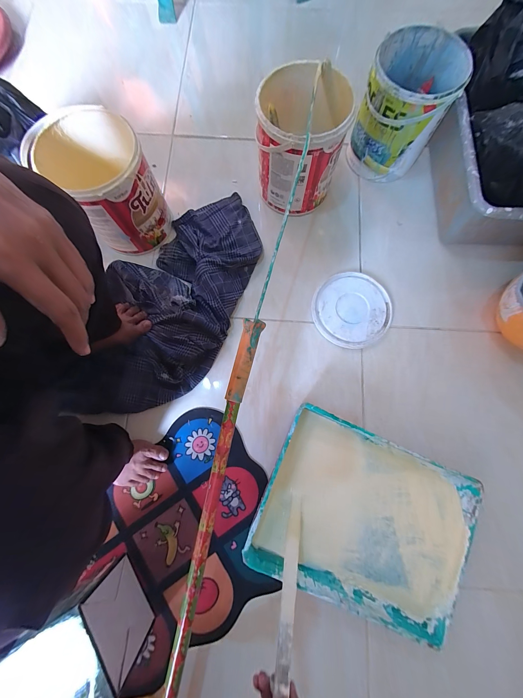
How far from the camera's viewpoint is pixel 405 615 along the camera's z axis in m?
0.416

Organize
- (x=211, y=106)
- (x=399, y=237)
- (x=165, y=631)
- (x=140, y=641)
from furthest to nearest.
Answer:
1. (x=211, y=106)
2. (x=399, y=237)
3. (x=165, y=631)
4. (x=140, y=641)

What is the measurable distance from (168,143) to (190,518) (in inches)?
35.97

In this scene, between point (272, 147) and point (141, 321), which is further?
point (141, 321)

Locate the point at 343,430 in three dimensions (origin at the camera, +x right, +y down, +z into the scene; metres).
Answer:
(0.163, 0.163, 0.489)

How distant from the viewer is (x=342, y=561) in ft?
1.440

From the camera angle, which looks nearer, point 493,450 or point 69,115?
point 69,115

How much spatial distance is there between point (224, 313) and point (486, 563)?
0.701 m

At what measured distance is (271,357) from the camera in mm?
544

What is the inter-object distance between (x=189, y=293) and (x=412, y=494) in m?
0.600

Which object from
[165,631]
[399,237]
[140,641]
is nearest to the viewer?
[140,641]

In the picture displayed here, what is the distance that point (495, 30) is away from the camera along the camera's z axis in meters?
0.483

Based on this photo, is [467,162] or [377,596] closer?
[377,596]

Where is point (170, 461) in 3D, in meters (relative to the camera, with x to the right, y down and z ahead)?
(-0.185, 0.228, 0.497)

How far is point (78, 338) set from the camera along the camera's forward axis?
0.609 ft

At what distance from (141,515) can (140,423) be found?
6.86 inches

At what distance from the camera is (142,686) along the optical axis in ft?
1.379

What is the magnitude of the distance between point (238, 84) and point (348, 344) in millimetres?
1071

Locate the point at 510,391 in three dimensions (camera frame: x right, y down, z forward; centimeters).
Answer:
(55.3, 9.5, 54.3)

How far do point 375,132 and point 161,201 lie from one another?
0.497 metres

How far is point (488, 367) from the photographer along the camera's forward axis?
0.547m

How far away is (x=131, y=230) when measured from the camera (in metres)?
0.519

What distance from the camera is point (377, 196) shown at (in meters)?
0.629
